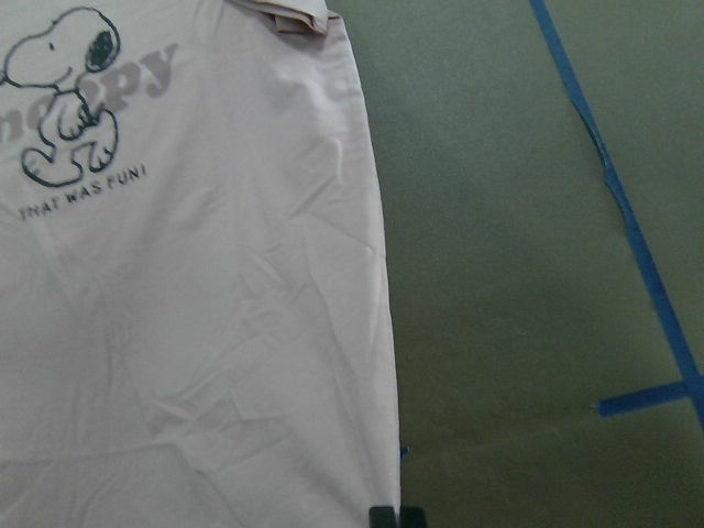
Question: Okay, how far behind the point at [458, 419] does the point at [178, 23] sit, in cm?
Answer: 6.4 cm

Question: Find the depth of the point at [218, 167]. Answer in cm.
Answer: 34.1 cm

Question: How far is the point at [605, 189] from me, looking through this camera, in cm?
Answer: 33.5 cm

